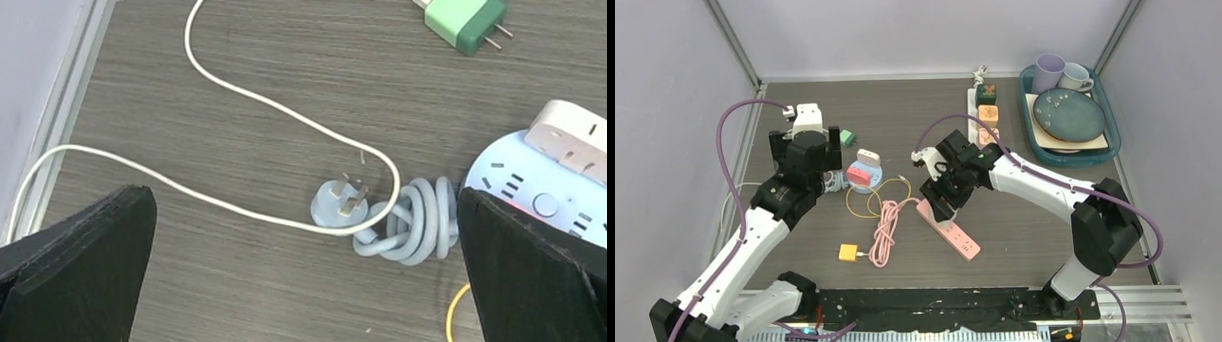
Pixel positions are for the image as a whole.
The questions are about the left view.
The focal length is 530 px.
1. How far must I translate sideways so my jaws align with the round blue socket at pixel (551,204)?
5.8 in right
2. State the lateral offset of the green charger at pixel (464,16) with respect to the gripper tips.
4.3 in right
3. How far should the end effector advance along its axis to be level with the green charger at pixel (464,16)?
8.6 in
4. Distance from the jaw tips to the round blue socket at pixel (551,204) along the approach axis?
3.6 in
